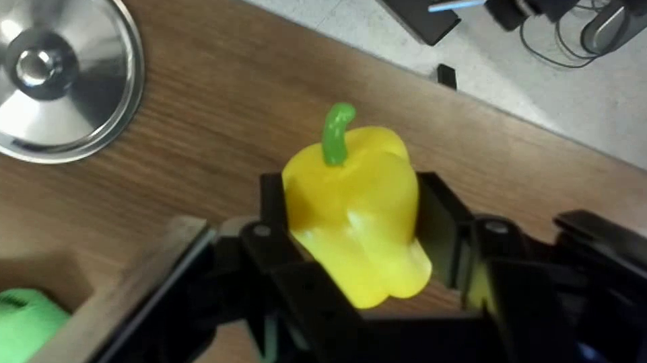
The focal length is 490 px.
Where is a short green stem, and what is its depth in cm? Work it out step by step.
Position in the image: (341, 114)
Edge pixels: (330, 165), (343, 103)
Apparent size = √((343 - 330)² + (165 - 103)²) = 63 px
True size ≈ 2.1 cm
Depth = focal length · true size / apparent size = 490 · 2.1 / 63 = 16.3 cm
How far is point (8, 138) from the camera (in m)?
0.250
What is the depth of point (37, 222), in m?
0.265
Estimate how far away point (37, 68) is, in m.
0.241
